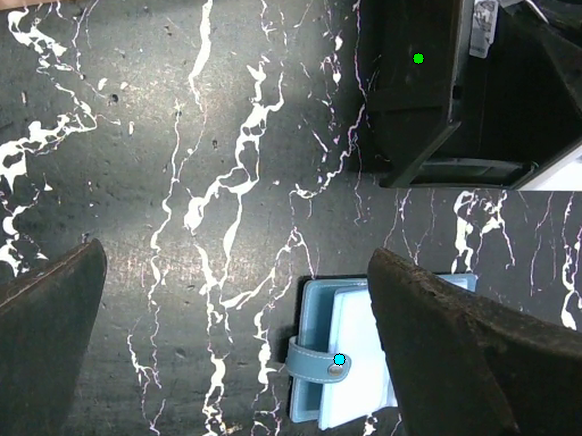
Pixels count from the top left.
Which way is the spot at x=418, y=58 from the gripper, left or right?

Right

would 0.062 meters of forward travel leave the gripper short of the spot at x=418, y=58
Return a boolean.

True

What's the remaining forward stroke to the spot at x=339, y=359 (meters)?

0.023 meters

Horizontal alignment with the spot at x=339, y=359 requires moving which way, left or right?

Right

